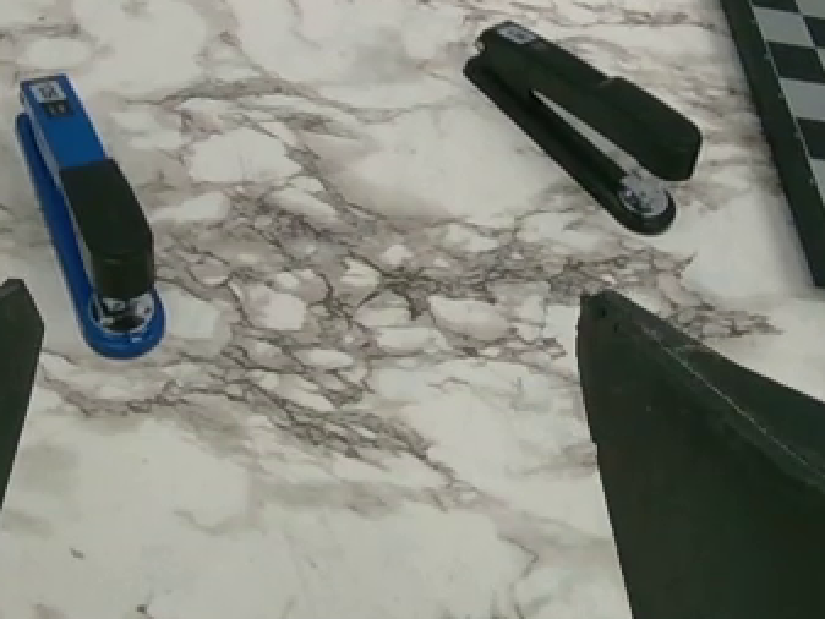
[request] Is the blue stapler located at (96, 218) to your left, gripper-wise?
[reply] Yes.
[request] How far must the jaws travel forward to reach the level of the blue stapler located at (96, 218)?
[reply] Approximately 0.163m.
